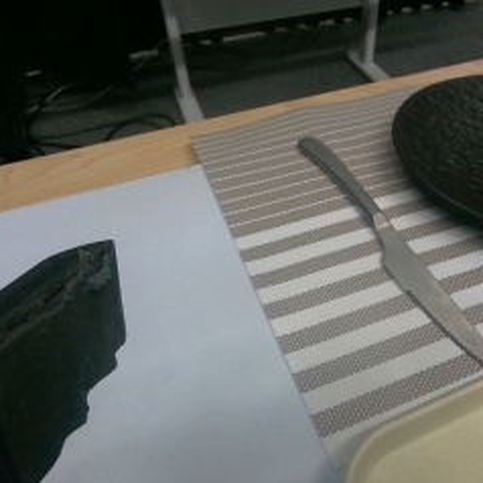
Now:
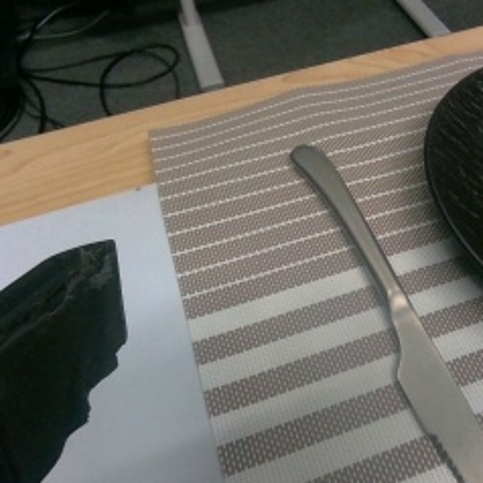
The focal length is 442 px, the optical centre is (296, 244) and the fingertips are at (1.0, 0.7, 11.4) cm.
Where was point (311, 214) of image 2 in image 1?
[316, 177]
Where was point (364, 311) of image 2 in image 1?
[357, 230]
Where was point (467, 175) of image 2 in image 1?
[423, 147]
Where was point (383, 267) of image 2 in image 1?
[369, 203]
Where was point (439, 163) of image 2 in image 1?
[403, 140]
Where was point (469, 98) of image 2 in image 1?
[422, 103]
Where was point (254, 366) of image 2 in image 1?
[283, 262]
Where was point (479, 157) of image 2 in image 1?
[431, 137]
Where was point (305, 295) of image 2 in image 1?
[315, 222]
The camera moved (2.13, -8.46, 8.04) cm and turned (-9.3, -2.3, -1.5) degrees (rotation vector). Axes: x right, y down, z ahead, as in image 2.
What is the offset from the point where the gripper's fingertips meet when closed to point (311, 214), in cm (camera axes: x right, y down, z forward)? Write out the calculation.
In image 1: (316, 177)
Lens distortion: small
Corrected for the turn = (316, 177) rotated by (9.3, 2.3, 1.5) degrees = (338, 102)
Shift in y = 102 - 214 = -112 px
Pixels from centre = 102 - 244 = -142 px
Depth = (focal length * move down - pixels from centre * move ahead) / shift = (442 * (-8.46) - (-142) * 8.04) / (-112) = (-3739.32 - (-1141.68)) / (-112) = -2597.64 / (-112) = 23.2 cm
Right of the camera = (x - centre x) * depth / focal length = (311 - 296) * 23.2 / 442 = 0.8 cm
Down from the camera = (y - centre y) * depth / focal length = (214 - 244) * 23.2 / 442 = -1.6 cm
From the fingertips = (right, down, depth) - fingertips = (0.8, -1.6, 23.2) - (1.0, 0.7, 11.4) = (-0.2, -2.3, 11.8) cm
Would closing now pinch that exact spot? no
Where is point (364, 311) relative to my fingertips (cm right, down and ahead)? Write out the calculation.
In image 1: (357, 230)
Lens distortion: small
Corrected for the turn = (357, 230) rotated by (9.3, 2.3, 1.5) degrees = (378, 159)
Shift in y = 159 - 311 = -152 px
Pixels from centre = 159 - 244 = -85 px
Depth = (focal length * move down - pixels from centre * move ahead) / shift = (442 * (-8.46) - (-85) * 8.04) / (-152) = (-3739.32 - (-683.4)) / (-152) = -3055.92 / (-152) = 20.1 cm
Right of the camera = (x - centre x) * depth / focal length = (364 - 296) * 20.1 / 442 = 3.1 cm
Down from the camera = (y - centre y) * depth / focal length = (311 - 244) * 20.1 / 442 = 3.0 cm
From the fingertips = (right, down, depth) - fingertips = (3.1, 3.0, 20.1) - (1.0, 0.7, 11.4) = (2.1, 2.3, 8.7) cm
Would closing now pinch that exact spot? no
